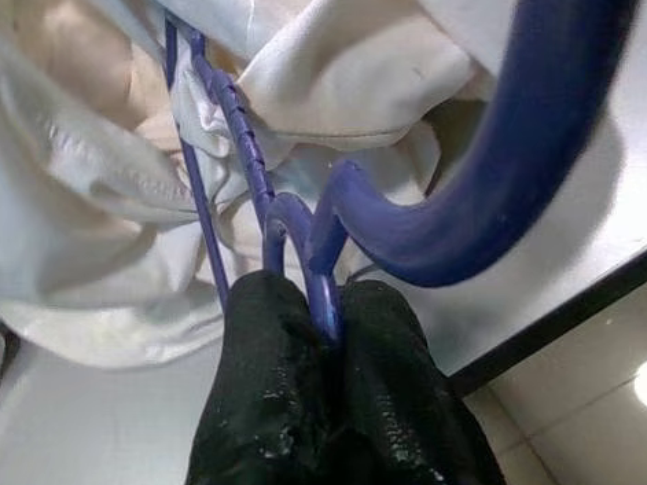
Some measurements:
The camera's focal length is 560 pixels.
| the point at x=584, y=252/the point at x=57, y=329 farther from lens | The point at x=57, y=329 |
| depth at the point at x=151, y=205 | 224 millimeters |
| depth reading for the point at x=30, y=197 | 199 millimeters |
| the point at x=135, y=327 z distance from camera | 281 millimeters |
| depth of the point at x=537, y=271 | 203 millimeters |
